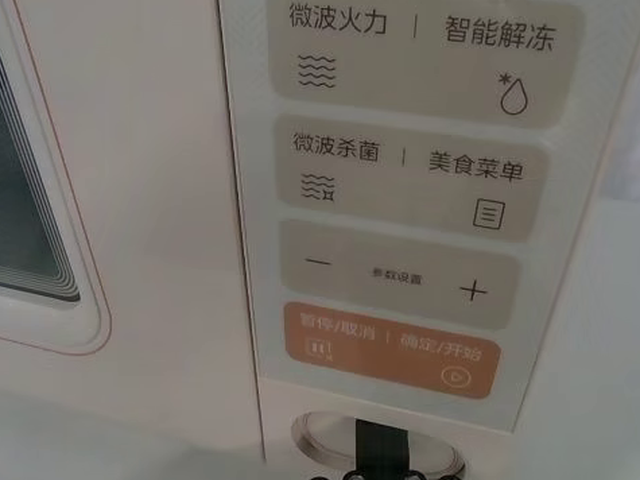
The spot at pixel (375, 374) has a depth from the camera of 15.0 cm.
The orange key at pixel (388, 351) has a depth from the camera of 14.4 cm.
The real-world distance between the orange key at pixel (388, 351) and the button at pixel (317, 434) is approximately 5.2 cm.
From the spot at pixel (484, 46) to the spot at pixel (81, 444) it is 21.4 cm.
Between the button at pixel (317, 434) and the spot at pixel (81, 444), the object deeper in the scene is the spot at pixel (81, 444).
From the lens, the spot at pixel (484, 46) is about 9.5 cm away.
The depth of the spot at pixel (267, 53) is 10.9 cm.
